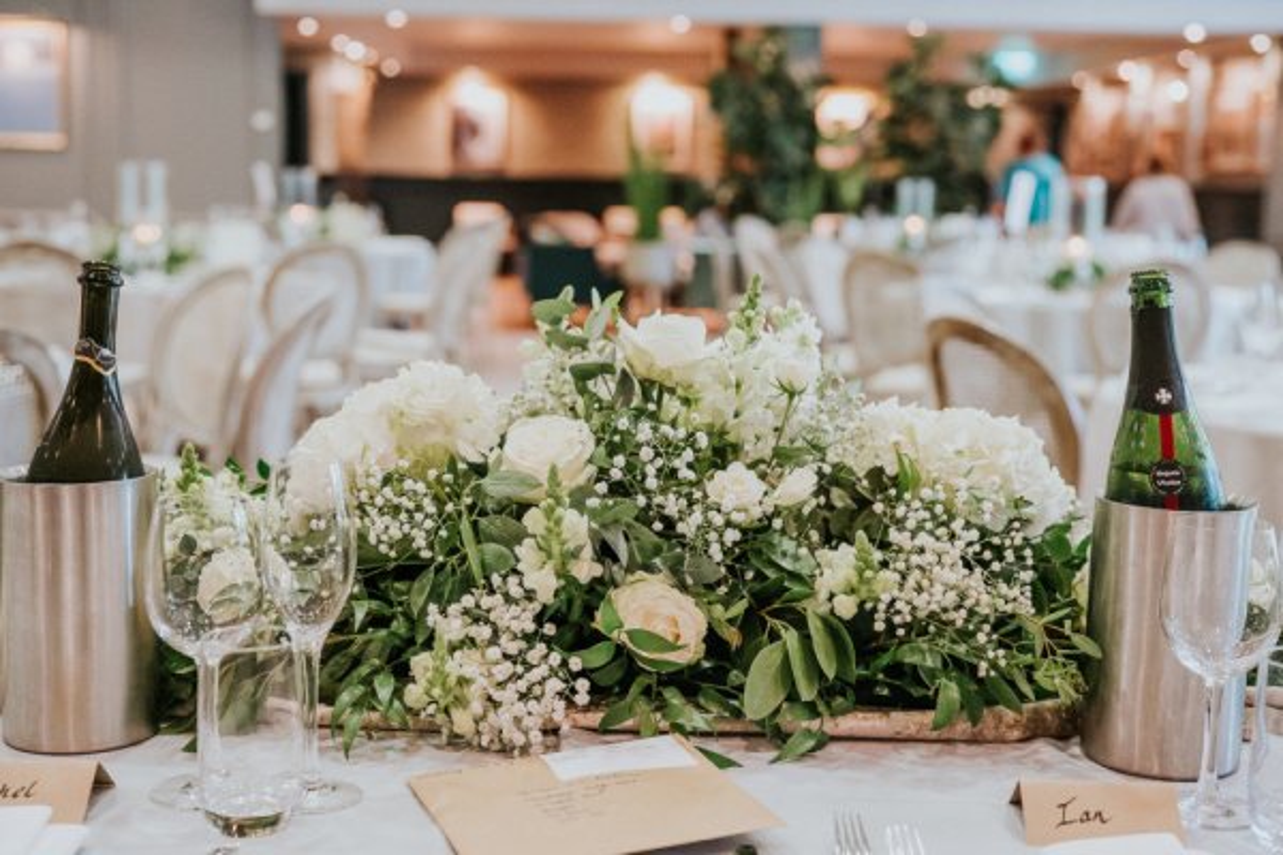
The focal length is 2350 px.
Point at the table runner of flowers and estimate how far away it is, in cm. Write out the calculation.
Position in the image: (687, 541)
Endpoints: (296, 490), (1085, 554)
Apparent size = √((1085 − 296)² + (554 − 490)²) = 792 px
Actual size ≈ 56.1 cm
Depth = focal length × actual size / apparent size = 2350 × 56.1 / 792 = 166.5 cm
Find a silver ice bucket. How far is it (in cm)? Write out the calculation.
Position in the image: (1140, 653)
Endpoints: (1145, 507), (1153, 776)
Apparent size = √((1153 − 1145)² + (776 − 507)²) = 269 px
Actual size ≈ 18.3 cm
Depth = focal length × actual size / apparent size = 2350 × 18.3 / 269 = 159.9 cm
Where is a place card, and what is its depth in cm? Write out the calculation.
Position in the image: (1095, 811)
Endpoints: (1012, 802), (1179, 811)
Apparent size = √((1179 − 1012)² + (811 − 802)²) = 167 px
Actual size ≈ 10.7 cm
Depth = focal length × actual size / apparent size = 2350 × 10.7 / 167 = 150.6 cm
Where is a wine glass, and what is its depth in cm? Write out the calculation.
Position in the image: (308, 591)
Endpoints: (304, 458), (321, 809)
Apparent size = √((321 − 304)² + (809 − 458)²) = 351 px
Actual size ≈ 22.8 cm
Depth = focal length × actual size / apparent size = 2350 × 22.8 / 351 = 152.6 cm
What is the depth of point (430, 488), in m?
1.702
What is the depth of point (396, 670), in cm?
167.4
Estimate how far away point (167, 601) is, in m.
1.512
